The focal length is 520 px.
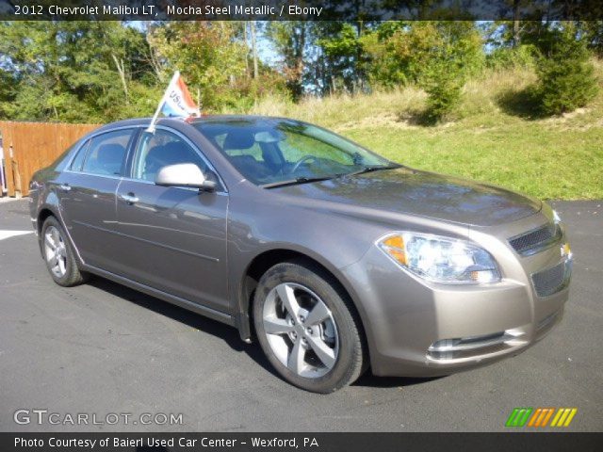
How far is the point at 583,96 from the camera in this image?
13.3 metres

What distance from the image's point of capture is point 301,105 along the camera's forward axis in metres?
19.6

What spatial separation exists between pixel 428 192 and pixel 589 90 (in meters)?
12.3

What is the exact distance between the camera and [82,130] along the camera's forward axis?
44.0 feet

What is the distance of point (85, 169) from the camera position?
4.85m

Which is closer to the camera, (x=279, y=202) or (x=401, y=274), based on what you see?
(x=401, y=274)

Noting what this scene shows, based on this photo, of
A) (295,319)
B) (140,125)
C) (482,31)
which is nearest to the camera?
(295,319)

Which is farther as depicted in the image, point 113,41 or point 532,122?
point 113,41

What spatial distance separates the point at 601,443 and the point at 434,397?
32.7 inches

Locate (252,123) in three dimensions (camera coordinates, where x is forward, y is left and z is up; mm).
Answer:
(4273, 396, 835)

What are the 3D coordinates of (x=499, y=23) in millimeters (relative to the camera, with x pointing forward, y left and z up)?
(32875, -12460, 12756)

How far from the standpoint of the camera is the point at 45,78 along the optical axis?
1326 inches

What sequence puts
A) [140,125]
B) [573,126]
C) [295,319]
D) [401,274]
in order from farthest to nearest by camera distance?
[573,126]
[140,125]
[295,319]
[401,274]

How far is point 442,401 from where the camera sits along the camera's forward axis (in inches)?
116

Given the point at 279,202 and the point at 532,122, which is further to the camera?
the point at 532,122

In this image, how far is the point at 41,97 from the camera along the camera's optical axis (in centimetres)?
3344

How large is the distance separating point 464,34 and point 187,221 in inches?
1165

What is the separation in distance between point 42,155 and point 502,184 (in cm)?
1068

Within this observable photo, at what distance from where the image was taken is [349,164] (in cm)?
403

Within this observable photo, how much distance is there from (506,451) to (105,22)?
119 feet

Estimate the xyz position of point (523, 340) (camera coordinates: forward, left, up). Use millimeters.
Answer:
(2705, -1147, -592)

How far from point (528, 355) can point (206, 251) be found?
221 cm

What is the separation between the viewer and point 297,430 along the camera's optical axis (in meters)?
2.74
